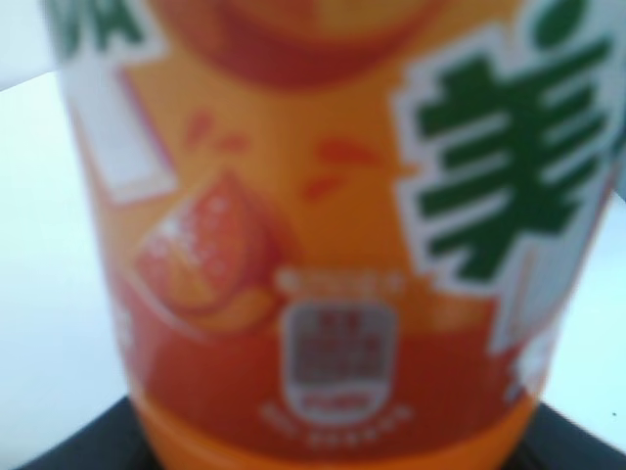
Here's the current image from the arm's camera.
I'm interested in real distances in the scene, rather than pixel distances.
Between the spot at pixel x=47, y=309 and the spot at pixel x=66, y=365, how far is it? Roughly is fine. 33 mm.
Between the spot at pixel x=94, y=386 and the spot at pixel x=593, y=396, how far is it? Roughly is fine. 193 mm.
Between the spot at pixel x=57, y=422 and the spot at pixel x=596, y=392, how far is it? Roughly is fine. 202 mm.
The spot at pixel x=590, y=399 — depth? Roughly is fine. 184 mm.
distance from camera to the spot at pixel x=66, y=365? Roughly is fine. 197 mm.
depth of the spot at pixel x=47, y=309
Roughly is fine. 217 mm.
